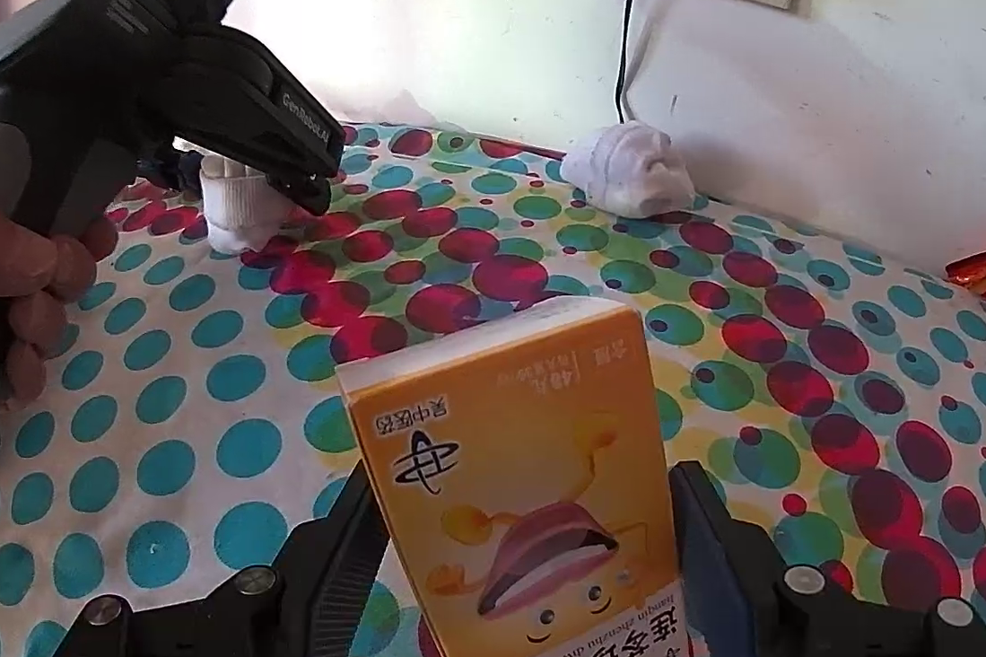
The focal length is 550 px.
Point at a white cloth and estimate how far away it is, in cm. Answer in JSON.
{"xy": [627, 168], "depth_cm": 27.6}
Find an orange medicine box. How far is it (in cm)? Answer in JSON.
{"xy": [512, 451], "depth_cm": 9.2}
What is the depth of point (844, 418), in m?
0.19
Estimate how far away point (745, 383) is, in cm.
20.6
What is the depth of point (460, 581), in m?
0.09
